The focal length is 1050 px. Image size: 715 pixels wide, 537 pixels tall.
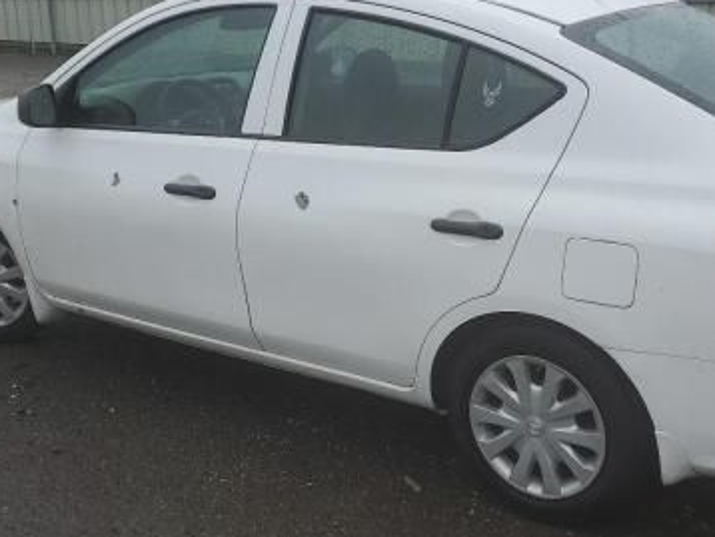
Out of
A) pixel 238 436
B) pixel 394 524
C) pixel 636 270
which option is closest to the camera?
pixel 636 270

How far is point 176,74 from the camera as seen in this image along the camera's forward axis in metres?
4.08

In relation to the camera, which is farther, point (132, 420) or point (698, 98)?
point (132, 420)

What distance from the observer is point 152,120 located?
160 inches

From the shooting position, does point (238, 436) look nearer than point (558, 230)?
No

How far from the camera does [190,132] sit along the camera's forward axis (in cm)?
385

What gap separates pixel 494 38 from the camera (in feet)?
10.4

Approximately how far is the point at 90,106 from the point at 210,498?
164cm

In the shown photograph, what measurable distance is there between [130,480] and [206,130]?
124cm

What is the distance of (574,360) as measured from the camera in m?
2.94

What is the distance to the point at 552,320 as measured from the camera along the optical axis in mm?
2960

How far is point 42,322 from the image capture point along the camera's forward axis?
182 inches

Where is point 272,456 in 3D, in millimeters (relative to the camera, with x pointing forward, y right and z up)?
(3790, -299, -669)

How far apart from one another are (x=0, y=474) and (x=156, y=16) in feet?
5.69

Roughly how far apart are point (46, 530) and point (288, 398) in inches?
46.9

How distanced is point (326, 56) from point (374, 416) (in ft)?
4.60

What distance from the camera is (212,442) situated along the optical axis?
3921 millimetres

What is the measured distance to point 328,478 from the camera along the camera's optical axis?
3.62 metres

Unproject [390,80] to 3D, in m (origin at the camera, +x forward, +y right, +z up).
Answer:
(3.44, 0.11, 0.61)

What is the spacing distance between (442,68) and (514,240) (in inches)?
25.5

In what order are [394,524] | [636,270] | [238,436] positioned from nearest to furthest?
[636,270] < [394,524] < [238,436]

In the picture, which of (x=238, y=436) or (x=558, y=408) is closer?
(x=558, y=408)

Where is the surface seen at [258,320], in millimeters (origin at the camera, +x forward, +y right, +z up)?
(3690, -338, -180)
